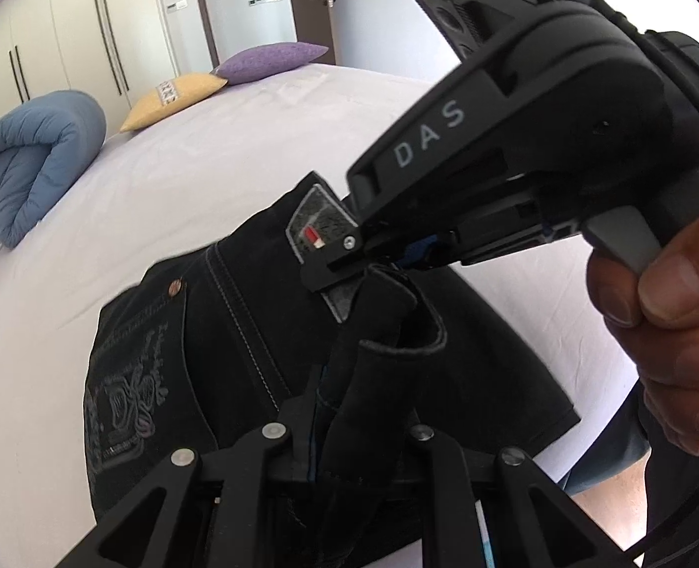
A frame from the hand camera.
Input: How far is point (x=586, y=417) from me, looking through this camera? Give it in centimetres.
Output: 11.6 cm from the camera.
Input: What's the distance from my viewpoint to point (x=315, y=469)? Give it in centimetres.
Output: Around 6.4 cm.
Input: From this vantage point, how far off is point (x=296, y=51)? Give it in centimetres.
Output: I'd estimate 84.0 cm.
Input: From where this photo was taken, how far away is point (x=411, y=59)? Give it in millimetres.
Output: Approximately 1286 mm.
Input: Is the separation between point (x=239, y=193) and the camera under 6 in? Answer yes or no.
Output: No
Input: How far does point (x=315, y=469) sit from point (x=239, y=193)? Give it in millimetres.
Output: 309 mm
